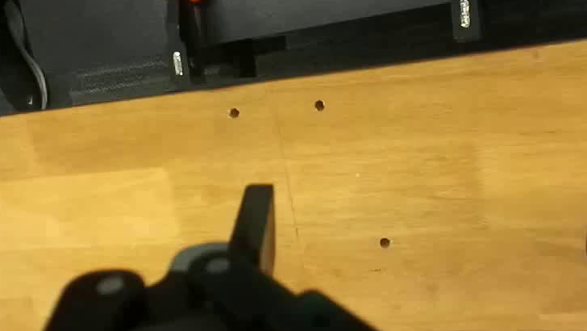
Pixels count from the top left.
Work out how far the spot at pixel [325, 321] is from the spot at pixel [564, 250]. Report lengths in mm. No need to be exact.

My estimate is 421 millimeters.

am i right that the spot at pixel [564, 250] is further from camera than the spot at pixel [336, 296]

No

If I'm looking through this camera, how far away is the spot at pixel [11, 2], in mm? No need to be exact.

1424 millimeters from the camera.

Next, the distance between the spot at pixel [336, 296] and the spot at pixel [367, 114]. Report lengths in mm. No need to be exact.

171 millimeters

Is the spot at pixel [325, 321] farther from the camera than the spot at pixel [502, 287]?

No

